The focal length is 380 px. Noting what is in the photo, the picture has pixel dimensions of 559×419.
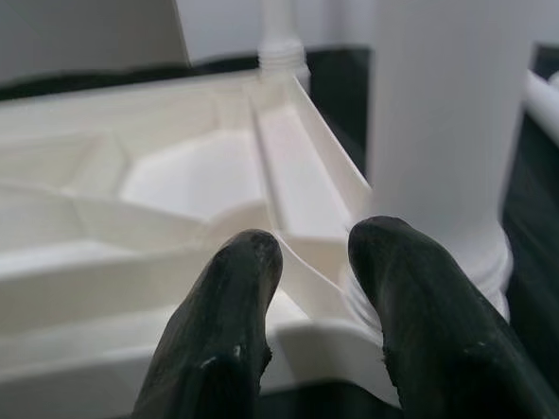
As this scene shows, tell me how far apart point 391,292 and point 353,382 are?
6.6 cm

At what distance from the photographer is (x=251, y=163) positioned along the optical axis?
0.281m

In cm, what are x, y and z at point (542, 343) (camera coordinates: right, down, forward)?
(8.9, 4.5, 12.9)

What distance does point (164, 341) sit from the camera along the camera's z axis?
64 millimetres

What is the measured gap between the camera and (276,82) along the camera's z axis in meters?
0.386

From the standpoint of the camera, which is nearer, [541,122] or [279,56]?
[541,122]

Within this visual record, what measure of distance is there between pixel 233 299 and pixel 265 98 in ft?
1.079

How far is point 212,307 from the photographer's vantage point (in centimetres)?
6.5

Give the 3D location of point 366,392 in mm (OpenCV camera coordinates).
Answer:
(28, 58, 123)

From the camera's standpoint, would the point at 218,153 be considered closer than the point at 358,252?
No

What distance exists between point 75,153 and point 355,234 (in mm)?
294

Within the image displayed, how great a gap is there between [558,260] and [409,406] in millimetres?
135

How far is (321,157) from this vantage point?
0.252 m

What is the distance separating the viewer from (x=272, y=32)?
0.394 meters

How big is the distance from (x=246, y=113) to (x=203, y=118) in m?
0.042

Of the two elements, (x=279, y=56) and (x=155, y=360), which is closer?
(x=155, y=360)

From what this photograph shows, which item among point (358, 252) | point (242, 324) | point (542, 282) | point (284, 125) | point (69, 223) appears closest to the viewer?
point (242, 324)

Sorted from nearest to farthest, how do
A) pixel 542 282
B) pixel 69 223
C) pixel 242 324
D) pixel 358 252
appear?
pixel 242 324, pixel 358 252, pixel 542 282, pixel 69 223

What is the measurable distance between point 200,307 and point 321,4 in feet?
1.646

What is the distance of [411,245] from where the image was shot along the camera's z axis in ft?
0.252

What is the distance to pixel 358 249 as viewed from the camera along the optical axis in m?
0.092

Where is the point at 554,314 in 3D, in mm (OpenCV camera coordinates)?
(99, 38, 136)

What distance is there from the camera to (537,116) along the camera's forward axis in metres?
0.283
